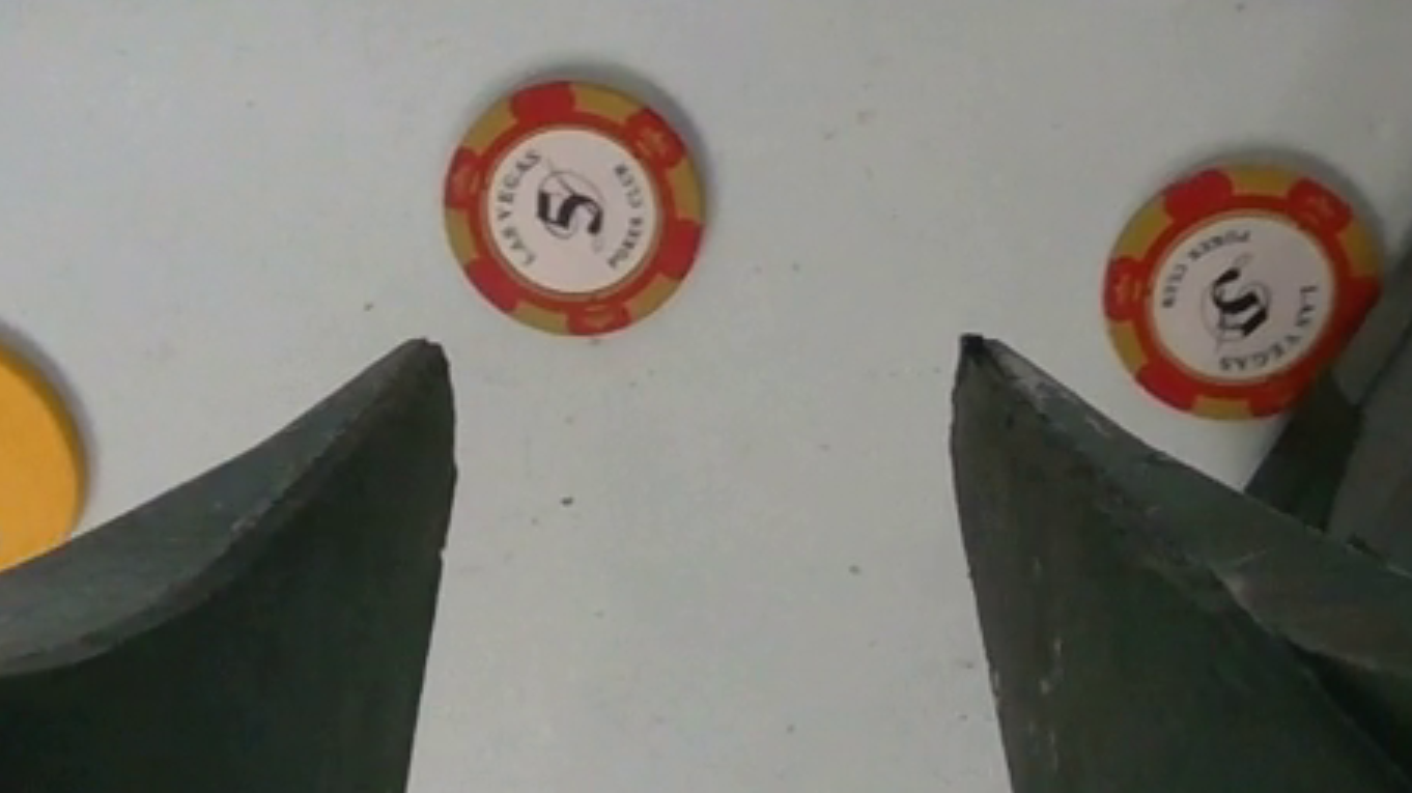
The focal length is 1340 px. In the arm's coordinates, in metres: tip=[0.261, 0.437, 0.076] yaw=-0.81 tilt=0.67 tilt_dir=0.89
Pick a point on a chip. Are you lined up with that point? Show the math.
Chip: pixel (570, 175)
Where the gripper would land if it went straight down: (742, 240)
Gap right in the image ≈ -0.026 m
Gap up in the image ≈ 0.011 m
Image right, in the arm's axes = (cos(yaw), sin(yaw)) = (cos(-0.81), sin(-0.81)) = (0.689, -0.724)
Image up, in the arm's axes = (-sin(yaw), cos(yaw)) = (0.724, 0.689)
Move = gap right * image right + gap up * image up = -0.026 * (0.689, -0.724) + 0.011 * (0.724, 0.689) = (-0.010, 0.026) m
Goal = tip + move = (0.261, 0.437) + (-0.010, 0.026) = (0.251, 0.463) m
Distance to move = sqrt((-0.010)^2 + 0.026^2) = 0.028 m
Lined up (within 0.02 m)? 0.028 >= 0.02, so no
